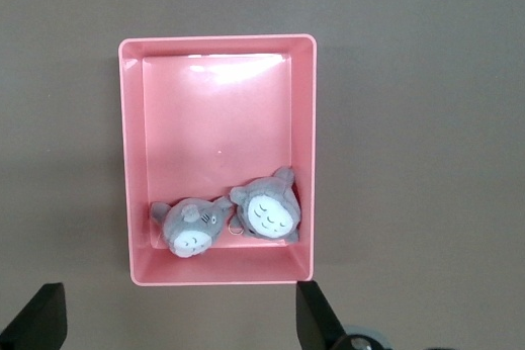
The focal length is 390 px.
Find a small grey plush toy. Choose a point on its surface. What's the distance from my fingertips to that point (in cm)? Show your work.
Where the fingertips would meet: pixel (180, 288), depth ≈ 16.4 cm
Small grey plush toy: pixel (268, 212), depth ≈ 53.1 cm
Forward = object depth − fingertip depth = 53.1 − 16.4 = 36.7 cm
Right of the fingertips ≈ 9.5 cm
Down from the fingertips ≈ 3.1 cm
Distance = √(forward² + right² + down²) = √(36.7² + 9.5² + 3.1²) = 38.0 cm
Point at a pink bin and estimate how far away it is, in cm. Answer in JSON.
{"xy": [219, 108], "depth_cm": 58.4}
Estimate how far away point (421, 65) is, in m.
0.569
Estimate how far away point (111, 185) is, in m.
0.604
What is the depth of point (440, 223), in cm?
60.2
